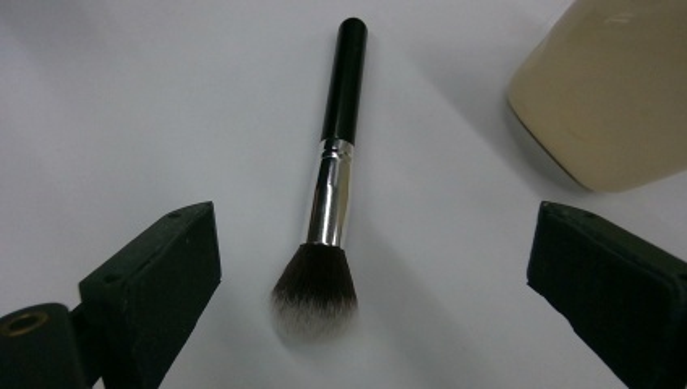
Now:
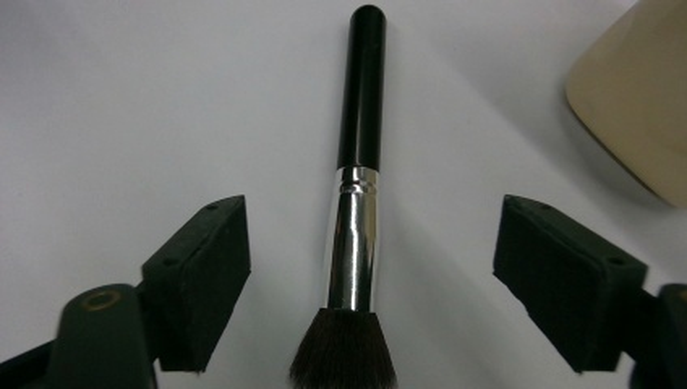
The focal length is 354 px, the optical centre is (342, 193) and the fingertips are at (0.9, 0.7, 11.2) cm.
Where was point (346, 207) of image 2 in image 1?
[325, 168]
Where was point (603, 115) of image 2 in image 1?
[534, 115]
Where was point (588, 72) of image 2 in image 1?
[522, 80]
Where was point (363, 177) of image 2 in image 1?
[341, 148]
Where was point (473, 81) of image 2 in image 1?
[437, 85]
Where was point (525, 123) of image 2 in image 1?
[478, 122]
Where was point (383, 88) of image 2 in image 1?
[361, 82]
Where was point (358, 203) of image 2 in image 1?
[335, 166]
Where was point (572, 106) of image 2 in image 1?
[514, 109]
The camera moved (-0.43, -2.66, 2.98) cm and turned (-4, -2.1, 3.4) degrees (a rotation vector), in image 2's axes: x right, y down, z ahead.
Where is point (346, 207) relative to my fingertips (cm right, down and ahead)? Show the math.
Same point in image 1: (325, 168)
Lens distortion: small
Without the rotation = (325, 168) rotated by (4, 2.1, -3.4) degrees = (336, 144)
Parallax in y = 144 - 207 = -63 px
Pixels from centre = 144 - 193 = -49 px
Depth = (focal length * move down - pixels from centre * move ahead) / parallax = (354 * (-2.66) - (-49) * 2.98) / (-63) = (-941.64 - (-146.02)) / (-63) = -795.62 / (-63) = 12.6 cm
Right of the camera = (x - centre x) * depth / focal length = (346 - 342) * 12.6 / 354 = 0.1 cm
Down from the camera = (y - centre y) * depth / focal length = (207 - 193) * 12.6 / 354 = 0.5 cm
Offset = (right, down, depth) - fingertips = (0.1, 0.5, 12.6) - (0.9, 0.7, 11.2) = (-0.8, -0.2, 1.4) cm
Between the fingers? maybe
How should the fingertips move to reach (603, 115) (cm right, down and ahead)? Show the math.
Same point in image 1: (534, 115)
Lens distortion: small
Without the rotation = (534, 115) rotated by (4, 2.1, -3.4) degrees = (549, 74)
Parallax in x = 549 - 603 = -54 px
Pixels from centre = 549 - 342 = 207 px
Depth = (focal length * move right - pixels from centre * move ahead) / parallax = (354 * (-0.43) - 207 * 2.98) / (-54) = (-152.22 - 616.86) / (-54) = -769.08 / (-54) = 14.2 cm
Right of the camera = (x - centre x) * depth / focal length = (603 - 342) * 14.2 / 354 = 10.5 cm
Down from the camera = (y - centre y) * depth / focal length = (115 - 193) * 14.2 / 354 = -3.1 cm
Offset = (right, down, depth) - fingertips = (10.5, -3.1, 14.2) - (0.9, 0.7, 11.2) = (9.6, -3.8, 3.0) cm
Between the fingers? no
